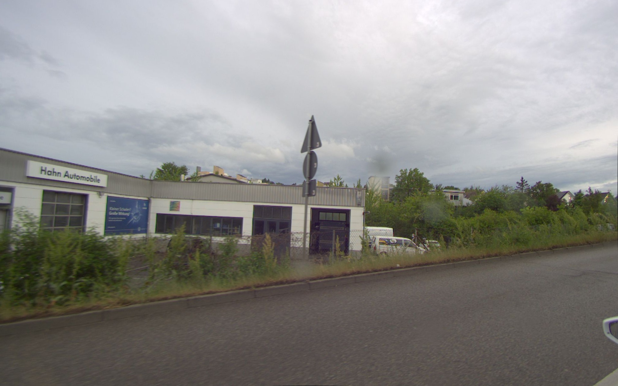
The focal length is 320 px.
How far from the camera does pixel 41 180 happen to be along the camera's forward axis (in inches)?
646

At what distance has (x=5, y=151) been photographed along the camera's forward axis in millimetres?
14577

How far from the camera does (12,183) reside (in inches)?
592

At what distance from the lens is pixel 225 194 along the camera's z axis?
25224 mm

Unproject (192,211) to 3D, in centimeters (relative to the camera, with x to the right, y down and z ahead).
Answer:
(-953, 125, 2540)

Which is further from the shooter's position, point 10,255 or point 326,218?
point 326,218

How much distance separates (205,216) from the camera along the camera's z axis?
2541 cm

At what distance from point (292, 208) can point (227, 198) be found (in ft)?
17.3

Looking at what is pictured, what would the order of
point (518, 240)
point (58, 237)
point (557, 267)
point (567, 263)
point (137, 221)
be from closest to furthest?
1. point (58, 237)
2. point (557, 267)
3. point (567, 263)
4. point (518, 240)
5. point (137, 221)

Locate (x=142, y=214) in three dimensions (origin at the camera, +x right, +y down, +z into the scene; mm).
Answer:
(-13468, 1468, 25316)

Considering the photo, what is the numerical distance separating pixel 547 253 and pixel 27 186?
2213 cm

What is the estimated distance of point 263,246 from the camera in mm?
6584

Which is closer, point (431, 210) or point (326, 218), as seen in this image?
point (326, 218)

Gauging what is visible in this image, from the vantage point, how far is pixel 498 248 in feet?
28.8

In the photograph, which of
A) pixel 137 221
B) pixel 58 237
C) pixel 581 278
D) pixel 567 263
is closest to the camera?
pixel 58 237

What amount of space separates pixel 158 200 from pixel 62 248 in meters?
22.4

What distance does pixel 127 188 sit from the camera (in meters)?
23.2

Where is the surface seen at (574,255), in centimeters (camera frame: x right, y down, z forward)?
(755, 167, 911)

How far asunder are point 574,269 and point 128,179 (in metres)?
25.3

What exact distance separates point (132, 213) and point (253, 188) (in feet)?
30.1

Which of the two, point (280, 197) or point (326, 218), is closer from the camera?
point (280, 197)

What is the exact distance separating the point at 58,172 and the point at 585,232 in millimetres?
25099

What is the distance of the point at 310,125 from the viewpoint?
261 inches
